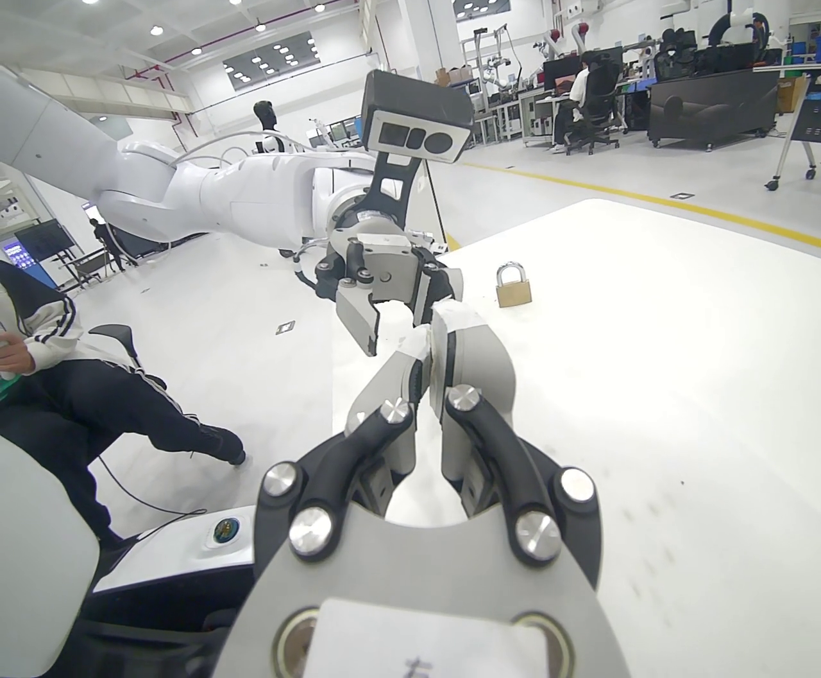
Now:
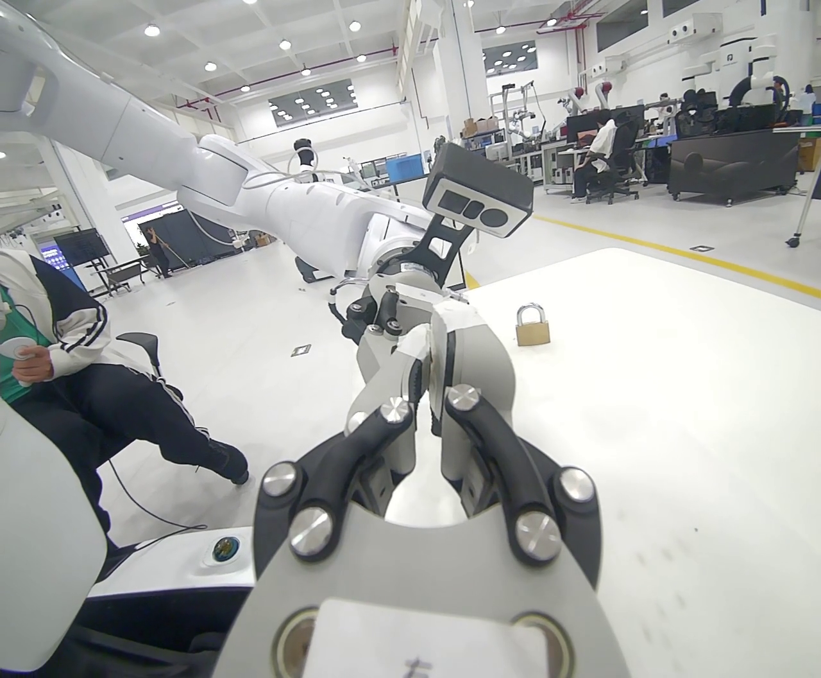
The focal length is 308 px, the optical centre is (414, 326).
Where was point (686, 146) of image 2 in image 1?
[666, 90]
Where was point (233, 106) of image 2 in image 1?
[186, 71]
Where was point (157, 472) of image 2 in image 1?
[153, 462]
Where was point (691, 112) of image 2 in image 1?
[670, 52]
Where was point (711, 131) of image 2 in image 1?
[691, 72]
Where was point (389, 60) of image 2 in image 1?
[350, 7]
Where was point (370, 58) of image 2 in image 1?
[329, 7]
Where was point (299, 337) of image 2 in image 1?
[282, 314]
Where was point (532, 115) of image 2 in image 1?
[507, 62]
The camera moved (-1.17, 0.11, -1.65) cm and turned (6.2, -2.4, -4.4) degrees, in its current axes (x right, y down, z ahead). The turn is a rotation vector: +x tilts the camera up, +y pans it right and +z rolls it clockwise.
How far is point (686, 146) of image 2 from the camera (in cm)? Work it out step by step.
In image 1: (666, 90)
Lens distortion: too large to triangulate
Depth by eye ~ 308.1 cm
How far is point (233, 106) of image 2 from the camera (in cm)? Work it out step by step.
In image 1: (186, 71)
Lens distortion: too large to triangulate
Depth by eye ~ 548.7 cm
